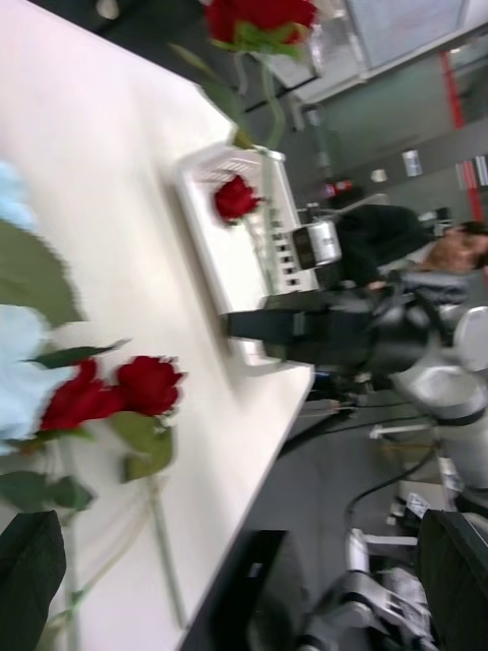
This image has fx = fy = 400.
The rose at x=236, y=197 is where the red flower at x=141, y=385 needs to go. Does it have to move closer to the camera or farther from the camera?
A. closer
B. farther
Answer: B
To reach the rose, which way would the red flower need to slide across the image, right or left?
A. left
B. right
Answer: B
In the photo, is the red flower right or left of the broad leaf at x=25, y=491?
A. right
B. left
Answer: A
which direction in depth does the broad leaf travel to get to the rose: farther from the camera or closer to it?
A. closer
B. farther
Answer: B
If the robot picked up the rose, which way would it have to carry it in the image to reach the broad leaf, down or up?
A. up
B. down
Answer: B
